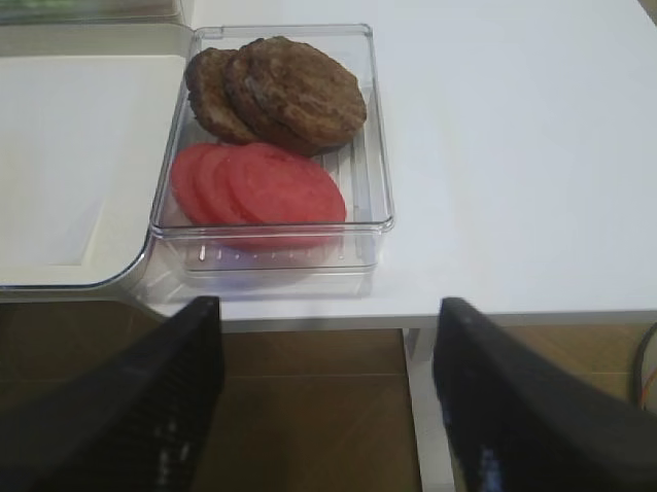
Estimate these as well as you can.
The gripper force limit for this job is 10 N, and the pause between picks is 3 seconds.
Input: Which of these two is further from the camera: the surface at (560, 475), the surface at (313, 142)?
Output: surface at (313, 142)
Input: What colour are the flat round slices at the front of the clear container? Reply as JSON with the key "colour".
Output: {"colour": "red"}
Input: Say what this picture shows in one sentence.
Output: A clear container holding brown patties and red slices sits on a white surface beside a shallow tray, with two dark blurry gripper fingers in the foreground.
Input: Can you estimate how far the box located at (354, 179) is from the surface at (377, 212), in centimetres? Digits only.
Output: 4.2
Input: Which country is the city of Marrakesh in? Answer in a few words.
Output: Morocco
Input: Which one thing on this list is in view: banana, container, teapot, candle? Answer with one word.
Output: Container
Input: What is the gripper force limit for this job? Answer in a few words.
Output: 10 N
Input: Let me check the distance from the surface at (138, 183) to the surface at (202, 402). Measure in centimetres. Digits only.
Output: 27.2
